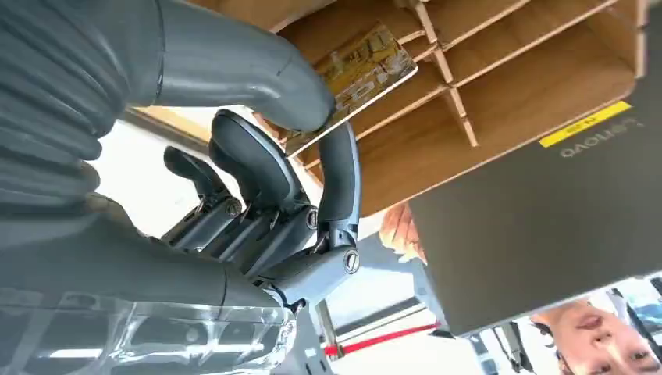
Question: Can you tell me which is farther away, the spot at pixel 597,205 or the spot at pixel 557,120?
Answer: spot at pixel 597,205

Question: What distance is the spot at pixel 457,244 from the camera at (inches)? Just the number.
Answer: 12.0

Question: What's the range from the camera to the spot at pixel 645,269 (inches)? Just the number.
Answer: 8.7

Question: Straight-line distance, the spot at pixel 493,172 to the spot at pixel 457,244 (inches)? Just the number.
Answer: 3.3

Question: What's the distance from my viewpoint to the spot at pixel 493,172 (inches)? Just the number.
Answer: 12.9

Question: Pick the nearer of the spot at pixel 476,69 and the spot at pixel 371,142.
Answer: spot at pixel 476,69

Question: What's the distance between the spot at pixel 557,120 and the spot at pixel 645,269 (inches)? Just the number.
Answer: 4.6

